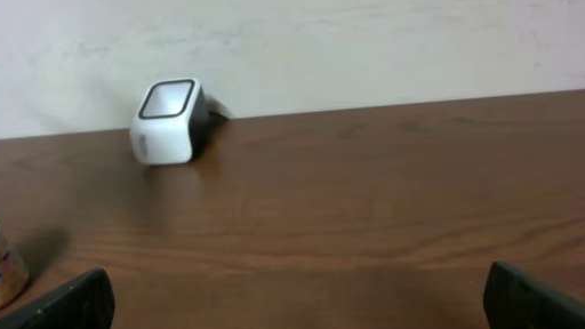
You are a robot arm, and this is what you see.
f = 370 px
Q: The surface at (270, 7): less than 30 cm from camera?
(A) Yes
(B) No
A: B
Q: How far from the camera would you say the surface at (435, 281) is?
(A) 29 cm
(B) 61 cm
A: A
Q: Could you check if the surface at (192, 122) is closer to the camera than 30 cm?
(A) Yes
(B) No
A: B
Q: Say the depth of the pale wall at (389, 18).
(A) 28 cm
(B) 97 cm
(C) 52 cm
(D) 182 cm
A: C
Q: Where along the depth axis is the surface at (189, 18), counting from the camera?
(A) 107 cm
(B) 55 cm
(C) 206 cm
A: B
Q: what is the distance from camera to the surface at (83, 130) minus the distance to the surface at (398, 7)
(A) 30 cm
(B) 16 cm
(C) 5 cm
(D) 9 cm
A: B
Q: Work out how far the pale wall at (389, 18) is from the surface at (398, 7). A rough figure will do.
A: 2 cm
